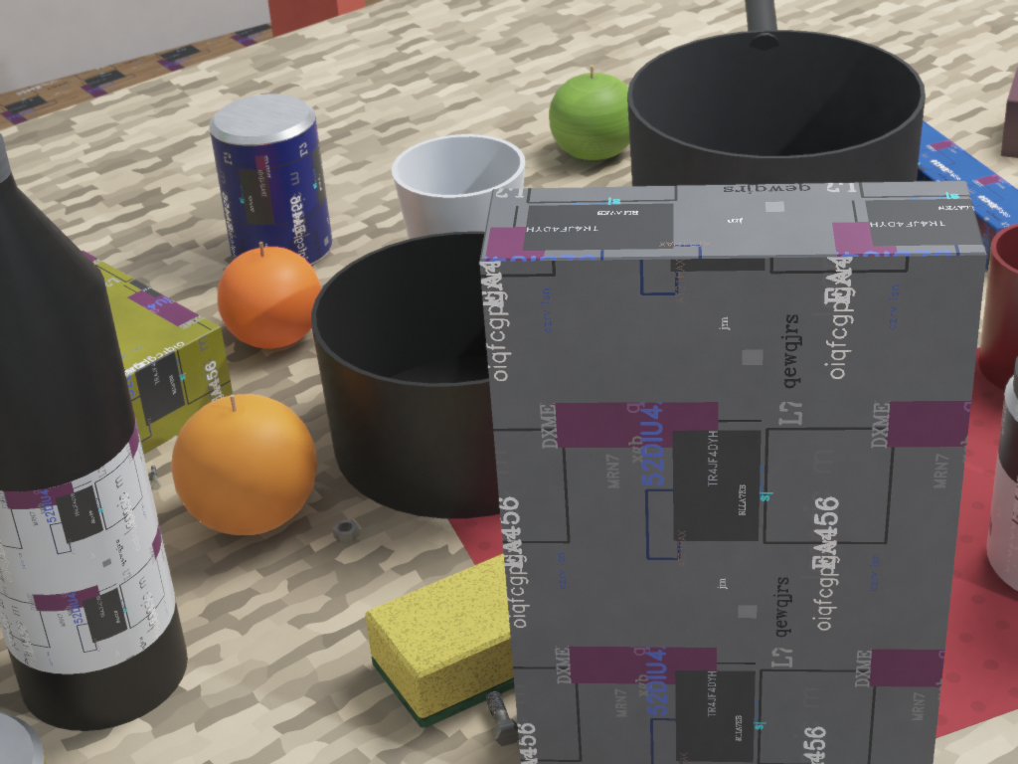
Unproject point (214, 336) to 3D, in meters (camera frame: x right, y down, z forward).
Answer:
(-0.183, -0.028, 1.105)

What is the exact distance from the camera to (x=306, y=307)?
1.163 metres

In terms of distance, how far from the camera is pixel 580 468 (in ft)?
2.430

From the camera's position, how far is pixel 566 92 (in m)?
1.353

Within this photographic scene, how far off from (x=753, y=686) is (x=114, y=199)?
2.505ft

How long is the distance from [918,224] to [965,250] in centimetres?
2.5

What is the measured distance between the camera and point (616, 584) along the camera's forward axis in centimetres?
77.5

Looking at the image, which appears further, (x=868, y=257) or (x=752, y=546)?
(x=752, y=546)

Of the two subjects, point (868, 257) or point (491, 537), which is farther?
point (491, 537)

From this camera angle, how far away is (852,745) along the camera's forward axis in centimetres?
82.0

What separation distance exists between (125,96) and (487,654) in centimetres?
81.5

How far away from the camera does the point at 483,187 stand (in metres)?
1.206

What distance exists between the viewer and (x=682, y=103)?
1297 mm

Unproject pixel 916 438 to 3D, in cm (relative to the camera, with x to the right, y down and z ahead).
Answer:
(16.5, 2.3, 71.9)

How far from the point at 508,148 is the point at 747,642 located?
0.486m

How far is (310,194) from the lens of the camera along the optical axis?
1.245 meters

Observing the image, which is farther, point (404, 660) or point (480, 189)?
point (480, 189)

